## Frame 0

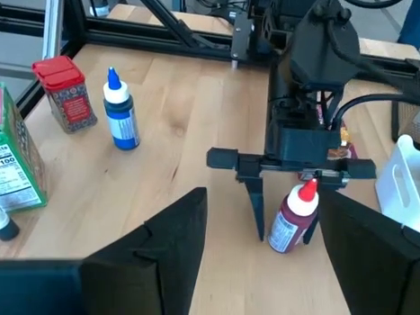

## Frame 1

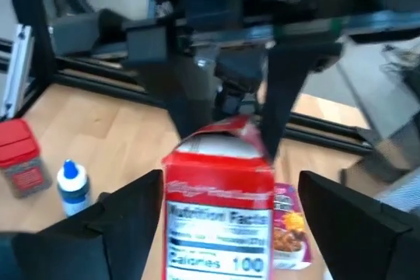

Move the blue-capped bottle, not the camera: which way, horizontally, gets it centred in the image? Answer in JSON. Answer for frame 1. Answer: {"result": "right"}
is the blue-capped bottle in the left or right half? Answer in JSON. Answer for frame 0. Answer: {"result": "left"}
